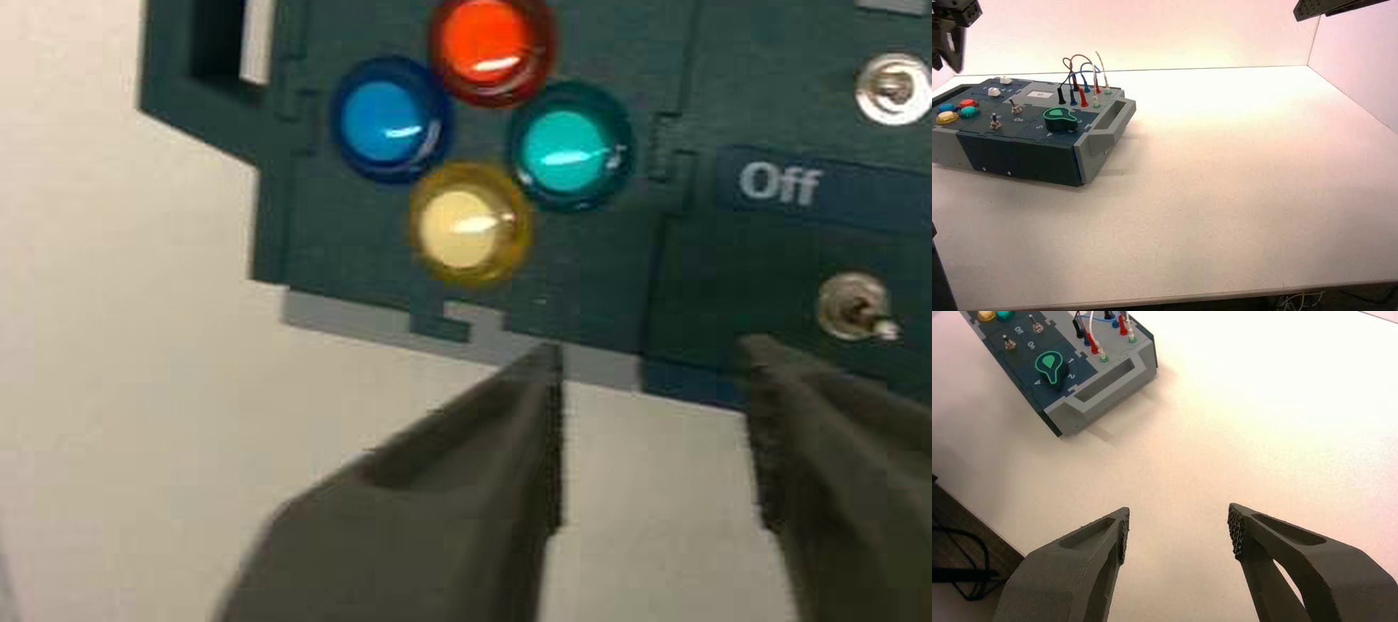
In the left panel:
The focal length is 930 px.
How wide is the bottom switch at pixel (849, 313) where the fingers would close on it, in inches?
Around 0.7 inches.
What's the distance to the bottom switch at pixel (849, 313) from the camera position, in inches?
Around 9.2 inches.
